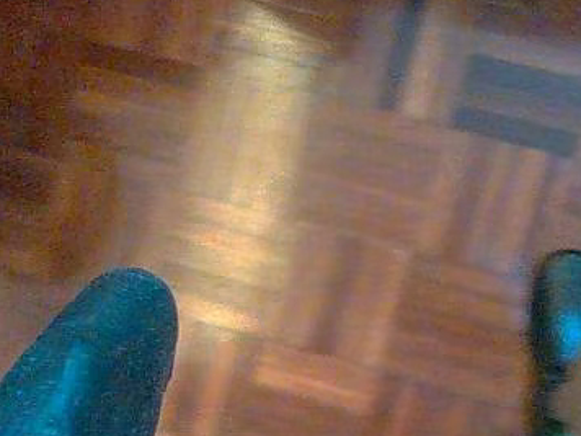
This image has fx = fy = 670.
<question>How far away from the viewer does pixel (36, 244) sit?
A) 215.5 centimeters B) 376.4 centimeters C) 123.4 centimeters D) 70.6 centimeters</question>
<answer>D</answer>
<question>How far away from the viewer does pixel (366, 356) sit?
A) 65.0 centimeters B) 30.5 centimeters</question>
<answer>A</answer>
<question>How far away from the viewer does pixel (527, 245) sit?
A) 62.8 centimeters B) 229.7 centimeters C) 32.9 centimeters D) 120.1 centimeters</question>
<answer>A</answer>
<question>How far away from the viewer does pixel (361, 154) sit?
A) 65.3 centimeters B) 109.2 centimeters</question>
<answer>A</answer>
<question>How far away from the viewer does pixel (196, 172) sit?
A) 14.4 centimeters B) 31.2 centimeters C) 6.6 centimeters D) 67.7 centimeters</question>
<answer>D</answer>
